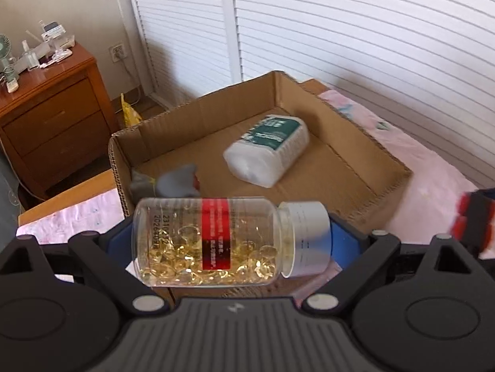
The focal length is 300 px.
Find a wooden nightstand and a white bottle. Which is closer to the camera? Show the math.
Wooden nightstand: pixel (58, 121), depth ≈ 94.7 cm
White bottle: pixel (270, 147), depth ≈ 31.0 cm
Depths: 31.0 < 94.7
Answer: white bottle
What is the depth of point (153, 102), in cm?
156.0
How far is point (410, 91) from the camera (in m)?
0.47
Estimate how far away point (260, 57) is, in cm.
75.7
